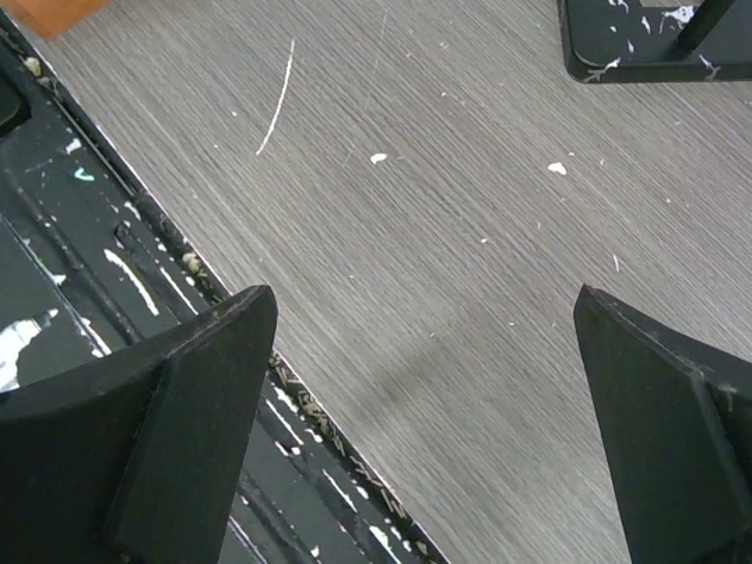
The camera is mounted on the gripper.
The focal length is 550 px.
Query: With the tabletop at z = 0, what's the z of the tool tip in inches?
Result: 6.2 inches
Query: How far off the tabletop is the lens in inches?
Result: 12.0 inches
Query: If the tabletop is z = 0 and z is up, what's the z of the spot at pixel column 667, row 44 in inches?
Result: 0.8 inches
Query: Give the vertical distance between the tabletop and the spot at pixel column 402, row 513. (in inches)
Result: 0.0 inches
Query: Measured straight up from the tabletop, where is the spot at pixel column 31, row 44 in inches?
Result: 0.0 inches
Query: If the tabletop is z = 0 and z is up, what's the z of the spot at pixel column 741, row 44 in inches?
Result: 0.8 inches
